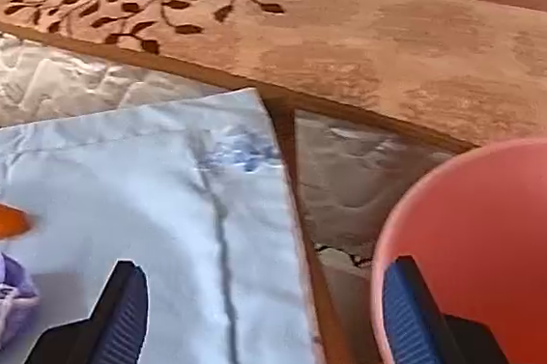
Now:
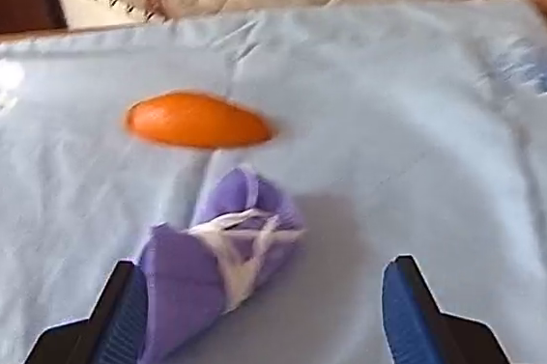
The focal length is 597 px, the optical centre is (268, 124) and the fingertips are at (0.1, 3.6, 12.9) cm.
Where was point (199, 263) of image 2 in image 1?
out of view
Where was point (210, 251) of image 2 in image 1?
out of view
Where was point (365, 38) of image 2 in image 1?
[107, 140]
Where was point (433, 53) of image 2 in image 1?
[160, 148]
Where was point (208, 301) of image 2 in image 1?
out of view
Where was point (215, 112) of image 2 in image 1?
out of view
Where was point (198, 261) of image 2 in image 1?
out of view
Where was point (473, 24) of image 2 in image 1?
[198, 119]
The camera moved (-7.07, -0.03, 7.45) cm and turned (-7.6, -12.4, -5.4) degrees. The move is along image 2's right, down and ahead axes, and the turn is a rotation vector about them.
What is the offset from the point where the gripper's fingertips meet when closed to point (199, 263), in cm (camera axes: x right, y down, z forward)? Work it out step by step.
Same point in image 1: out of view, so can't triangulate
Depth by eye: about 19.3 cm
Right of the camera = (x - centre x) * depth / focal length = (199 - 268) * 19.3 / 597 = -2.2 cm
Down from the camera = (y - centre y) * depth / focal length = (263 - 124) * 19.3 / 597 = 4.5 cm
From the fingertips = (right, down, depth) - fingertips = (-2.2, 4.5, 19.3) - (0.1, 3.6, 12.9) = (-2.3, 0.9, 6.4) cm
Between the fingers? no
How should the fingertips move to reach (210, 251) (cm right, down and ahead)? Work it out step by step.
Same point in image 1: out of view, so can't triangulate
Depth by eye: about 19.8 cm
Right of the camera = (x - centre x) * depth / focal length = (210 - 268) * 19.8 / 597 = -1.9 cm
Down from the camera = (y - centre y) * depth / focal length = (251 - 124) * 19.8 / 597 = 4.2 cm
From the fingertips = (right, down, depth) - fingertips = (-1.9, 4.2, 19.8) - (0.1, 3.6, 12.9) = (-2.0, 0.6, 6.9) cm
Between the fingers? no
